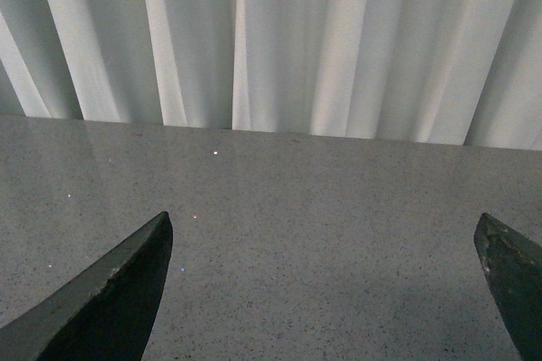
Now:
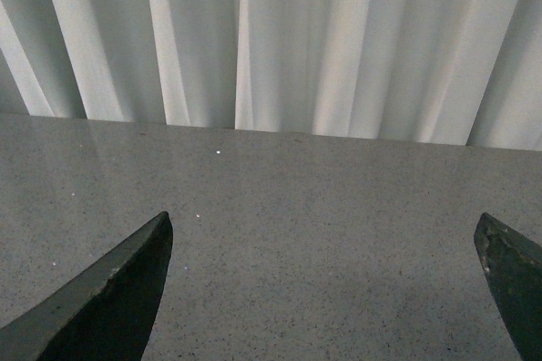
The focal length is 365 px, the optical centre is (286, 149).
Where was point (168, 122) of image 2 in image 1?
[165, 123]
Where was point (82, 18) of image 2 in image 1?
[78, 19]
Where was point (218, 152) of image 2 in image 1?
[215, 153]
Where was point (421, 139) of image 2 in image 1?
[419, 138]
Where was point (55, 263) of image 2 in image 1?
[50, 265]
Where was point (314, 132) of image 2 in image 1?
[312, 132]
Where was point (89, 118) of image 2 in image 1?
[86, 118]
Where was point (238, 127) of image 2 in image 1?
[235, 127]
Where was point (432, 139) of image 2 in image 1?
[429, 139]
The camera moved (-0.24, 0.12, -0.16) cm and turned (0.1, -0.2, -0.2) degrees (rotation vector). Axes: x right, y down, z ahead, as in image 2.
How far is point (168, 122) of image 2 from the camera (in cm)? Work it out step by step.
Match in image 1: (165, 123)
Lens distortion: small
Without the rotation = (165, 123) rotated by (-0.1, 0.2, 0.2) degrees = (167, 123)
Disparity in x = 167 − 168 = -1 px, too small to triangulate
Depth by eye ≈ 69.9 cm
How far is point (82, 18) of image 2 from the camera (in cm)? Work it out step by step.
Match in image 1: (78, 19)
Lens distortion: small
Without the rotation = (78, 19) rotated by (-0.1, 0.2, 0.2) degrees = (80, 19)
Disparity in x = 80 − 82 = -2 px, too small to triangulate
Depth by eye ≈ 57.1 cm
